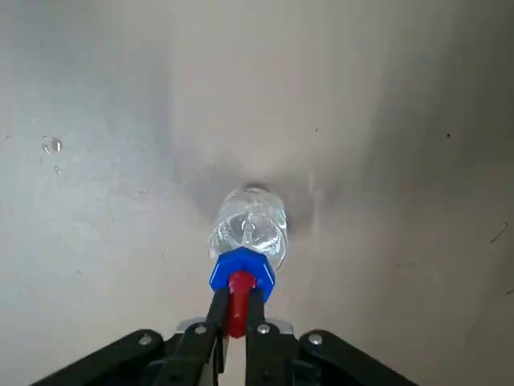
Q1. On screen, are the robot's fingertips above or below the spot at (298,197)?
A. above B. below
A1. B

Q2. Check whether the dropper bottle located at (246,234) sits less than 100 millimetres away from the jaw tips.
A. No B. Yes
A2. B

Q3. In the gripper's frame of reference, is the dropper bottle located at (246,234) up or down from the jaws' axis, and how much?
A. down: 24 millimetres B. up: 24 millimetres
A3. B

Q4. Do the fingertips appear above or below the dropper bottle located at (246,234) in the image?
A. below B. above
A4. A

